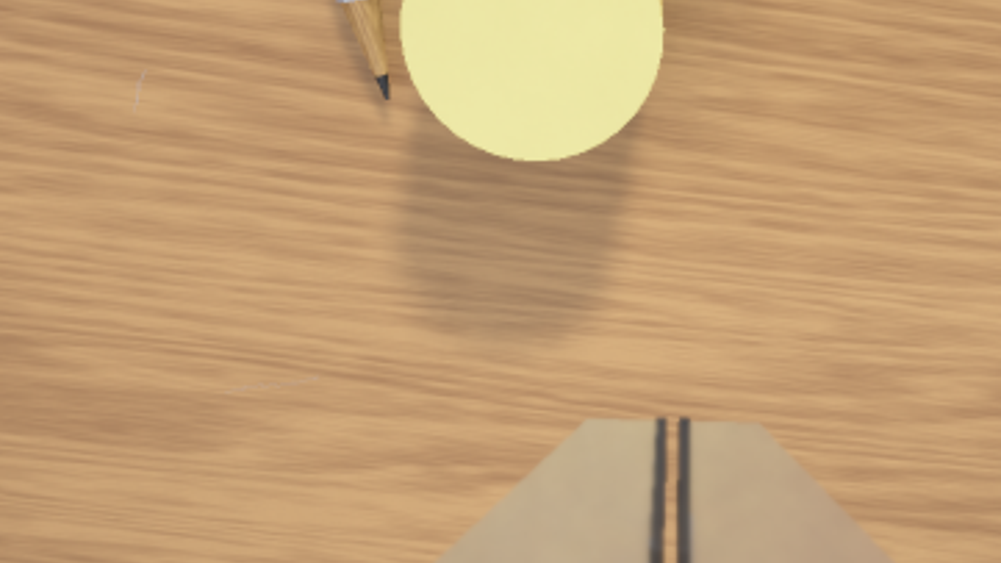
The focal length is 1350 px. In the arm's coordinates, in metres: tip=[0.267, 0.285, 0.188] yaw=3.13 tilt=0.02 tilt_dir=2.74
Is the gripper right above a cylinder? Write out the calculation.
Cylinder: at (536, 23)
Going straight down, the gripper lands at: (664, 158)
Gap right in the image ≈ -0.019 m
Gap up in the image ≈ 0.028 m
Image right, in the arm's axes = (cos(yaw), sin(yaw)) = (cos(3.13), sin(3.13)) = (-1.000, 0.012)
Image up, in the arm's axes = (-sin(yaw), cos(yaw)) = (-0.012, -1.000)
Move = gap right × image right + gap up × image up = -0.019 × (-1.000, 0.012) + 0.028 × (-0.012, -1.000) = (0.019, -0.028) m
Target = tip + move = (0.267, 0.285) + (0.019, -0.028) = (0.286, 0.257) m
Distance to move = √(0.019² + (-0.028)²) = 0.034 m
Lined up (within 0.02 m)? 0.034 ≥ 0.02, so no
